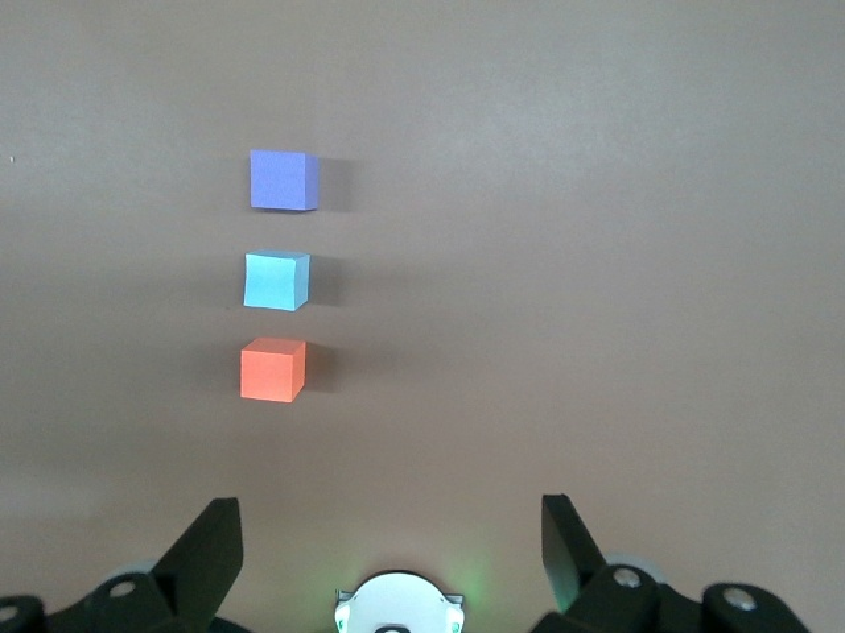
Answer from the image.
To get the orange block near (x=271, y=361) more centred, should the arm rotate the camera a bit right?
no

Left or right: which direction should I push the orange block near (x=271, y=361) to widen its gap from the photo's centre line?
left

